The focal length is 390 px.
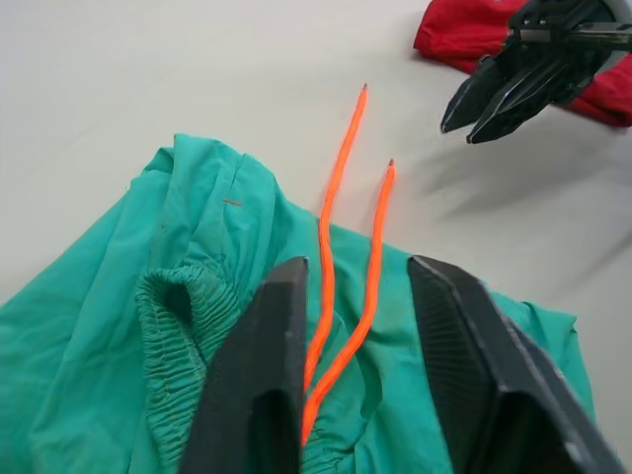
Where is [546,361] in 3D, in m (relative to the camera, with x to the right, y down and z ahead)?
(0.037, 0.020, 0.061)

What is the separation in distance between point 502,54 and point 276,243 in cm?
19.5

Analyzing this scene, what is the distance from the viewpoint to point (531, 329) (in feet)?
0.635

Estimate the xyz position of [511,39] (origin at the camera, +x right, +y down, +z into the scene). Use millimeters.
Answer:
(127, -126, 246)

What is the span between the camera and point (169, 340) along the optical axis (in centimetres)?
14.6

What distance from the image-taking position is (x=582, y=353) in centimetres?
19.0

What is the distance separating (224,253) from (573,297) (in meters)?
0.187

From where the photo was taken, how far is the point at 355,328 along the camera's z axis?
0.606 ft

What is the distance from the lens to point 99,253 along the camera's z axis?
0.199 metres

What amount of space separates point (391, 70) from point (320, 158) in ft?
0.443

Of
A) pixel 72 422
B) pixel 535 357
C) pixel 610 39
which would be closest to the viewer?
pixel 535 357

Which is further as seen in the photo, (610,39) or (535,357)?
(610,39)

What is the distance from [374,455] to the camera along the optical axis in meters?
0.148

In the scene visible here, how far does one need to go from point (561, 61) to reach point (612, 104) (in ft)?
0.424

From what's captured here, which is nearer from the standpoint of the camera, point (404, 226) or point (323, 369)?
point (323, 369)

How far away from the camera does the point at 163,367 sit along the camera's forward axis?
5.56 inches

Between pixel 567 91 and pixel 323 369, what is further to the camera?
pixel 567 91

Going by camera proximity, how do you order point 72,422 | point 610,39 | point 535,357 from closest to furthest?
point 535,357
point 72,422
point 610,39

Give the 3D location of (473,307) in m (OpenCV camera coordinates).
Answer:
(0.028, 0.013, 0.068)

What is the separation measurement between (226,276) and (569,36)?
232 mm

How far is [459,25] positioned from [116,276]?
376 millimetres

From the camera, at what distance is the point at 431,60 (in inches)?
13.99

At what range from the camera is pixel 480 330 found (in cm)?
6.4
